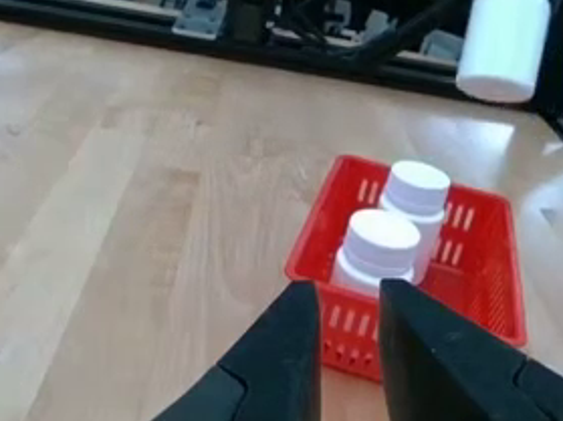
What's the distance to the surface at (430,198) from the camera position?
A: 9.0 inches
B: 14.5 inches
B: 14.5 inches
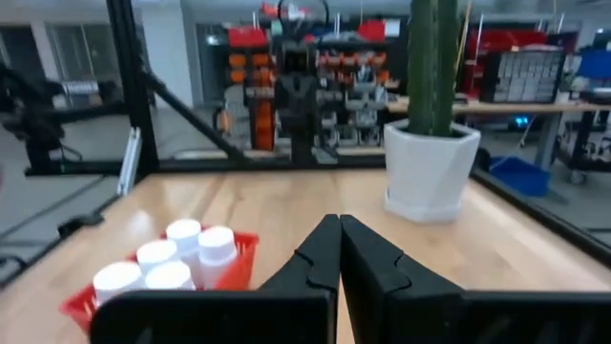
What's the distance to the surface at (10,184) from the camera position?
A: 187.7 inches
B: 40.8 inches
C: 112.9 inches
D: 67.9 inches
C: 112.9 inches
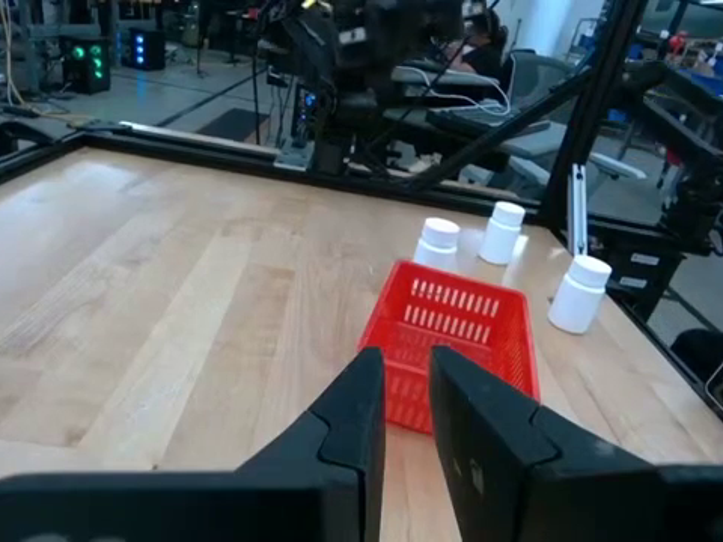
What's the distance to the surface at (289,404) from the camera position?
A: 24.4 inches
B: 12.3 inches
B: 12.3 inches
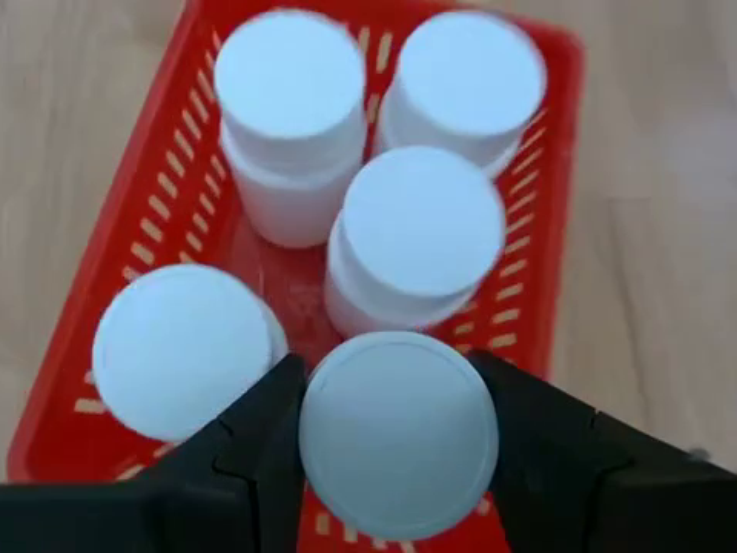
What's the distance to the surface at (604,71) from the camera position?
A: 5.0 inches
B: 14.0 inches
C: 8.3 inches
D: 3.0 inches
C: 8.3 inches
